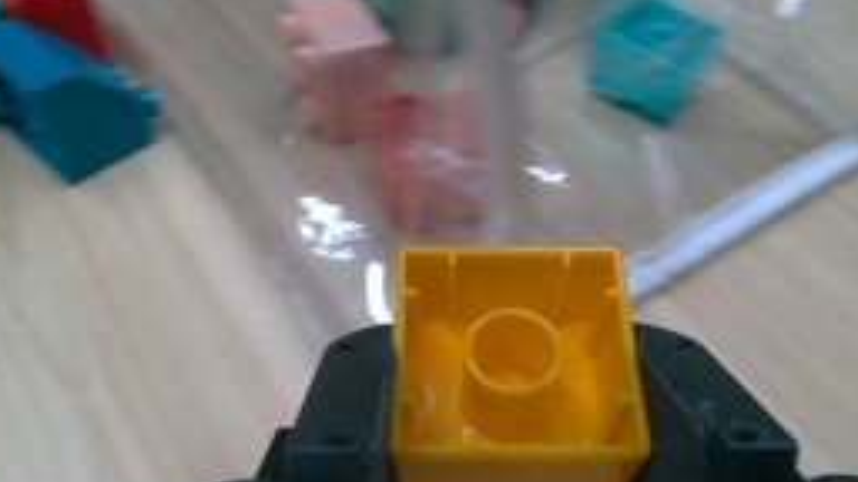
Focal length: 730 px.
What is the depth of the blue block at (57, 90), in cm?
20.5
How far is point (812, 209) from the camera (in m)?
0.23
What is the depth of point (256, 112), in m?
0.23
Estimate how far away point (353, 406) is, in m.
0.08
